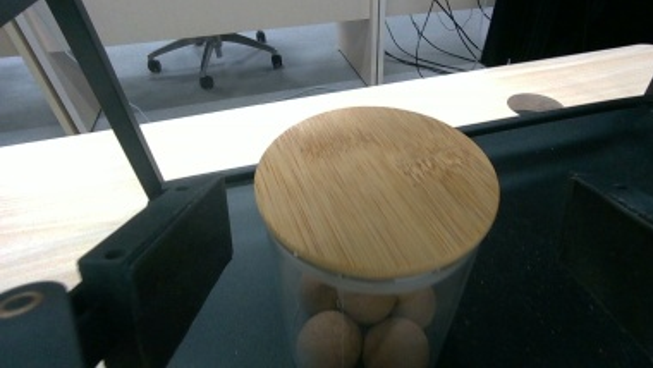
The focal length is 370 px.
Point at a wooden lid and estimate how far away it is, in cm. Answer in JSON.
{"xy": [378, 183], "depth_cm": 10.2}
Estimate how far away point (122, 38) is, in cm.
130.6
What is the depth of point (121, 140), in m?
0.191
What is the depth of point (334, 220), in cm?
9.2
